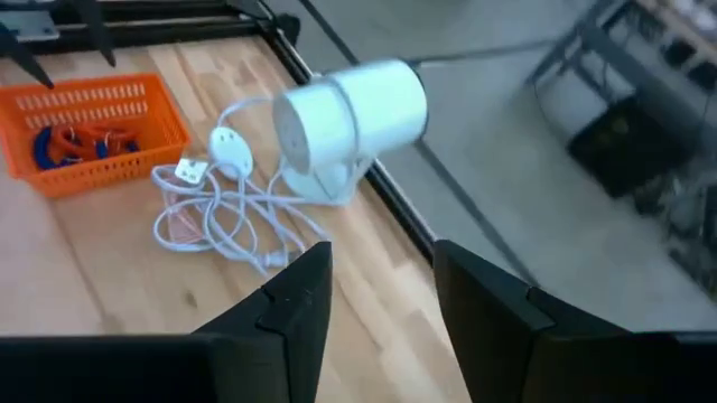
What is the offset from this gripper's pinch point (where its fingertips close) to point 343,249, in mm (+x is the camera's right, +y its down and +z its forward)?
(-28, 43, 349)

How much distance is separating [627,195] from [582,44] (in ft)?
3.529

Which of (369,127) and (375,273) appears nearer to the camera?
(369,127)

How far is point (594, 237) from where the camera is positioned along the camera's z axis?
2065mm

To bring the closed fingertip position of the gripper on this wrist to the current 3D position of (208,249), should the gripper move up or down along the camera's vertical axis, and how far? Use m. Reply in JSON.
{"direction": "down", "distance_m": 0.034}

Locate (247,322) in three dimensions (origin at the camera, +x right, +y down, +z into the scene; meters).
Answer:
(-0.018, 0.021, 0.061)

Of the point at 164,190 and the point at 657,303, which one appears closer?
the point at 164,190

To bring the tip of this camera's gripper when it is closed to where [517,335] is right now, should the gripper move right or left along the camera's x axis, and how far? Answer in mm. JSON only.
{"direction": "right", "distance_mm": 17}

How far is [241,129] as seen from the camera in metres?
0.497

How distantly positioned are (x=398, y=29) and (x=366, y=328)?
237.6 cm

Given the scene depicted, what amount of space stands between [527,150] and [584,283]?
0.855m

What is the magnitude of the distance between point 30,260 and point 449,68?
8.181ft

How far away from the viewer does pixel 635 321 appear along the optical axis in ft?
6.021

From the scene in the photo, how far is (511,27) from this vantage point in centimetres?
309.8

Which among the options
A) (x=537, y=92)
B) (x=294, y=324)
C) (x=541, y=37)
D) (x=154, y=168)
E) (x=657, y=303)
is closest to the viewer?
(x=294, y=324)

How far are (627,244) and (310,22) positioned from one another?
7.464 feet

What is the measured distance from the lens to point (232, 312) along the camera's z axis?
6.5 cm

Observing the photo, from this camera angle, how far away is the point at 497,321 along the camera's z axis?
0.070 meters

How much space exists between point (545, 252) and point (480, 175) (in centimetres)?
51.5

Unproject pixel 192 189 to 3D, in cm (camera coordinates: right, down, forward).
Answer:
(-16.8, -1.0, 37.2)

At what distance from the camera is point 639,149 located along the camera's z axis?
6.853ft

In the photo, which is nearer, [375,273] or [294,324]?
[294,324]

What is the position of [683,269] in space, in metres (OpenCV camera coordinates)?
(2.015, 0.428, 2.231)

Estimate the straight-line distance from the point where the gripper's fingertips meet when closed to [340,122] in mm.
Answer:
275

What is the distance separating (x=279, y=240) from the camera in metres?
0.430

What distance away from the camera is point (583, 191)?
2.254 metres

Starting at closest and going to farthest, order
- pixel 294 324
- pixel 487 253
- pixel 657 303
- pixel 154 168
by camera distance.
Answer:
pixel 294 324, pixel 154 168, pixel 487 253, pixel 657 303
